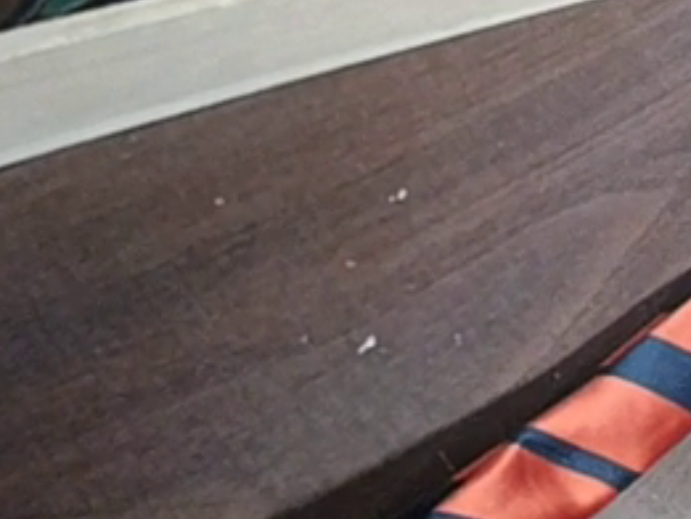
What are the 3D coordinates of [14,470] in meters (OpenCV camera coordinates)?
(-0.078, 0.051, 0.199)

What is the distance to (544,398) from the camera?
10.03 inches

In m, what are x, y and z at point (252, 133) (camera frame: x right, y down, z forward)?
(-0.027, -0.036, 0.253)

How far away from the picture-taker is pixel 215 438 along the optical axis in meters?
0.219

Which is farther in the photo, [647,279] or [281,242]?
[647,279]

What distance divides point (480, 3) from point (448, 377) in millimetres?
120

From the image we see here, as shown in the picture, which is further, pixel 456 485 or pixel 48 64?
pixel 456 485

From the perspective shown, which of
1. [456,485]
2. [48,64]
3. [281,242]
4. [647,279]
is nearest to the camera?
[48,64]

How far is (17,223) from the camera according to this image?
0.220 m

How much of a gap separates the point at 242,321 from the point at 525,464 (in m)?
0.083

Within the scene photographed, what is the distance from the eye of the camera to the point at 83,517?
20.1 cm

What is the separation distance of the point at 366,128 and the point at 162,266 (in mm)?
78

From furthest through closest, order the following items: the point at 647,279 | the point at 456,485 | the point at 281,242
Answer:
the point at 647,279 → the point at 281,242 → the point at 456,485

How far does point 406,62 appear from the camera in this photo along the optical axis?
11.08 inches

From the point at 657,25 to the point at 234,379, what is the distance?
224 millimetres

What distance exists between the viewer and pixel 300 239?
0.808 feet

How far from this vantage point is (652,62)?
324mm

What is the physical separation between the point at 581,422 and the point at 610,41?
0.505 feet

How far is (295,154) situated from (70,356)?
0.287 feet

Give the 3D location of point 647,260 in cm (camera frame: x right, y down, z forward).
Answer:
(10.1, 0.2, 28.7)

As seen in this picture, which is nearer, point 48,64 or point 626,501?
point 48,64

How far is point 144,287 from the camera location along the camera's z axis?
226 millimetres

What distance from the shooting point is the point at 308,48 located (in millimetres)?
248
